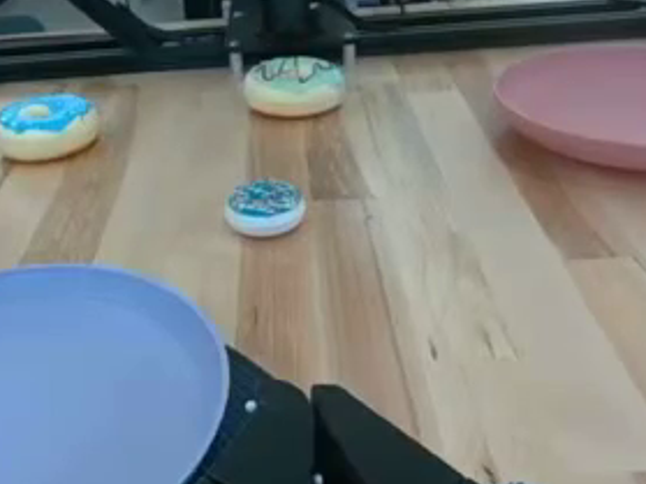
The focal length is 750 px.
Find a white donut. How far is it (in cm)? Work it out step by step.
Position in the image: (292, 84)
Edges: (244, 86), (343, 86)
Span in pixels = 343 - 244 = 99 px
True span ~ 8.1 cm
Depth = focal length * true span / span in pixels = 750 * 8.1 / 99 = 61.4 cm
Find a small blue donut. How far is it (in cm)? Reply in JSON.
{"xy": [45, 114], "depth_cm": 58.0}
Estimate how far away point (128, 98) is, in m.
0.67
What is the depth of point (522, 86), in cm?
56.4
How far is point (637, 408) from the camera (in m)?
0.31
